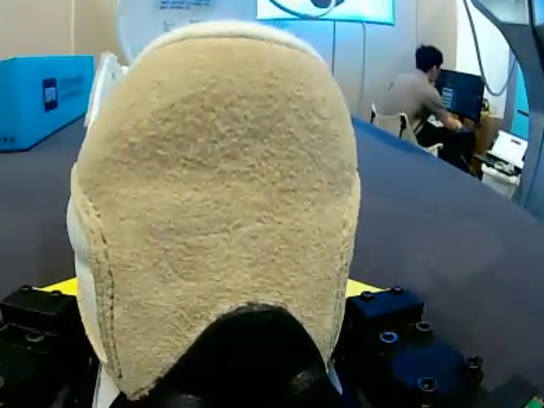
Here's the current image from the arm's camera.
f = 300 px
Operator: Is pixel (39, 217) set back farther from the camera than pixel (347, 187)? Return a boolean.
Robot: True
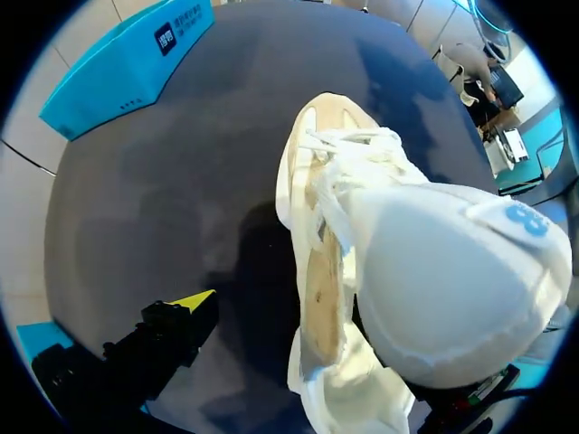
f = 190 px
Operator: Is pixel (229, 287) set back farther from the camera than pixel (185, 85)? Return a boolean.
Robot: False
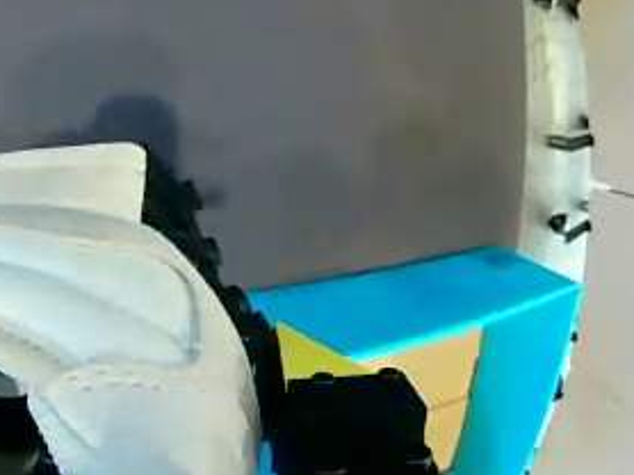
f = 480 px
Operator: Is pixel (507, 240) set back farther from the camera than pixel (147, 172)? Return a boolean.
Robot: True
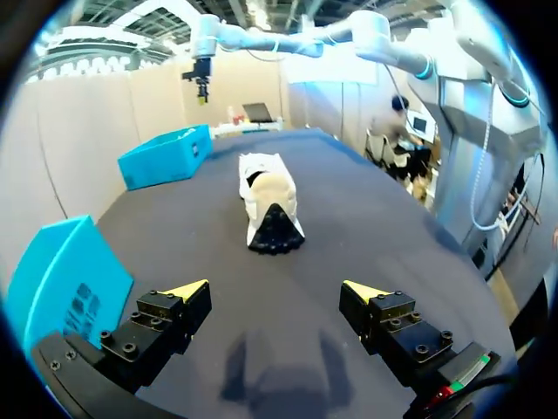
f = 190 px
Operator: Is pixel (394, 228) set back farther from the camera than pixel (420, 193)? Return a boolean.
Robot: False
